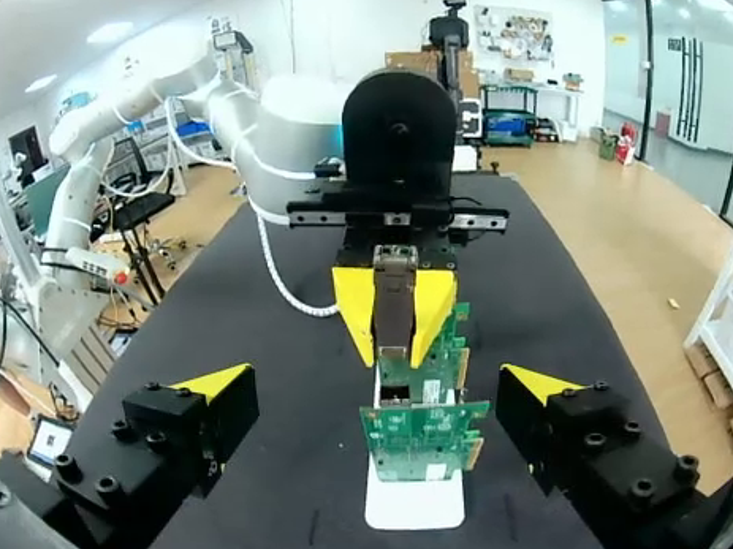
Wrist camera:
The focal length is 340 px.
Prompt: Distance of pixel (353, 60) from the lens in m? A rough figure will do. Return JSON.
Response: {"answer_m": 3.2}

Prompt: what is distance of pixel (258, 383) to the camera
(Unit: m) A rough figure will do. Return JSON.
Response: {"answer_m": 0.4}

Prompt: Is pixel (442, 214) in excess of 0.5 metres from the lens? Return JSON.
Response: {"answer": false}

Prompt: When you look at this photo, can you tell me which of the two, the module near (396, 309) or pixel (288, 64), is positioned farther away from the camera that took it? Return JSON.
Response: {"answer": "pixel (288, 64)"}

Prompt: How much distance lies between pixel (217, 366) and the module near (396, 309), point to point in m? A rough figure will do. Return JSON.
Response: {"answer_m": 0.3}

Prompt: Which of pixel (488, 92) and pixel (217, 366) is the camera farther from? Return JSON.
Response: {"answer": "pixel (488, 92)"}

